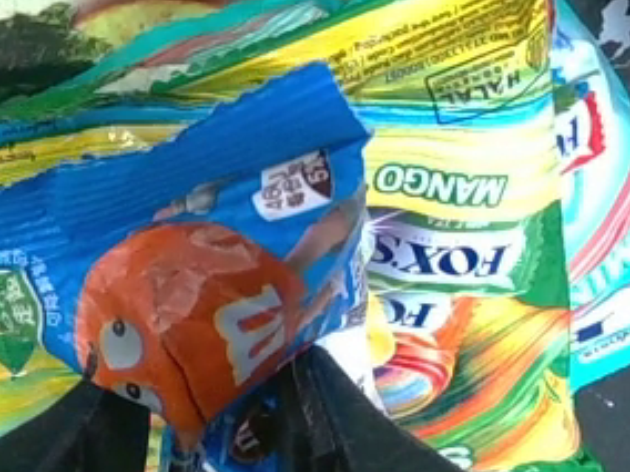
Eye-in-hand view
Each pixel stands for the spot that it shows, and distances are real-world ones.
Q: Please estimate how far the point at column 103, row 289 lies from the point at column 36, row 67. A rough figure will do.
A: Just about 8 cm.
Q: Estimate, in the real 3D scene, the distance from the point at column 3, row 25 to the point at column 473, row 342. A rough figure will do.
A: Around 11 cm, point to point.
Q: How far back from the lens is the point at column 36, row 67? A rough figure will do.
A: 18 cm, roughly.
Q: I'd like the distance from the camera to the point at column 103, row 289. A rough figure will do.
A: Depth: 11 cm.
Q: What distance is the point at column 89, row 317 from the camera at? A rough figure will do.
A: Somewhere near 11 cm.
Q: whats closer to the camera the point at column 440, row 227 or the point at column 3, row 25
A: The point at column 440, row 227 is in front.
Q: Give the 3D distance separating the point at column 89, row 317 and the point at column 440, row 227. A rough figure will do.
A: Approximately 6 cm.
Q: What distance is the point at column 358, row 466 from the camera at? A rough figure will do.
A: Around 9 cm.
